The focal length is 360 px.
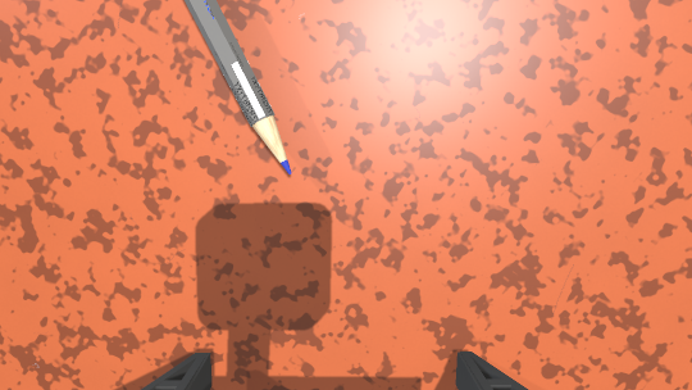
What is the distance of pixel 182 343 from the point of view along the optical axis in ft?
0.438

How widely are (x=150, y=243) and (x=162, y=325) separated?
31 millimetres

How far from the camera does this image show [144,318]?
0.132 meters

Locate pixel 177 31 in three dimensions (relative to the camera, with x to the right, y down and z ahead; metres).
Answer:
(-0.055, -0.053, 0.118)

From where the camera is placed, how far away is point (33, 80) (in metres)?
0.121

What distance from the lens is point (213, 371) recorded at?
0.135 metres

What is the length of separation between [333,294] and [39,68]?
0.126 metres

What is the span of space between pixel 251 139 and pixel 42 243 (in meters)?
0.086

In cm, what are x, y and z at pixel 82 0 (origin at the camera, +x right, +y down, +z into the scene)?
(-8.6, -6.3, 11.7)

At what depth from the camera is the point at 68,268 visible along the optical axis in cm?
13.0

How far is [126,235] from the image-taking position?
12.8cm

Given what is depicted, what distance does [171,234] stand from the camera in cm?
12.8

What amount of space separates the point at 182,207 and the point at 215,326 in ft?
0.149

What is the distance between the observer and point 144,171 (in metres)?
0.125
